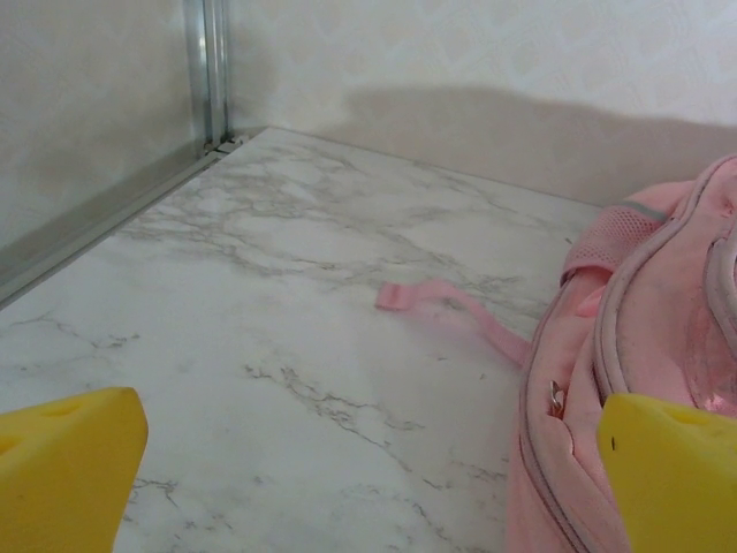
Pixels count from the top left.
(1) How far to the left or right of where the gripper is pointing is the pink backpack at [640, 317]? Measure in centimeters.
Solution: right 11.6
(2) If we only count the gripper's forward direction, how far is the pink backpack from the fingertips? Measure in centimeters.
Solution: 9.3
